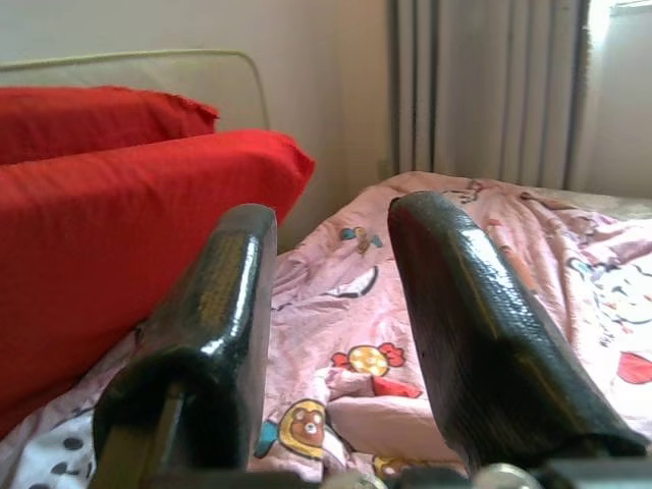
Which object lies further away from the lens, the surface at 95,439 or the surface at 593,25?

surface at 593,25

Is the camera more than 230 cm away from the surface at 524,42? Answer yes or no.

No.

Judging by depth only, is the surface at 117,432 nearer to the viewer than the surface at 44,180? Answer yes or no.

Yes.

Which is nearer to the camera, would you say: the surface at 357,468 or the surface at 254,189?

surface at 357,468

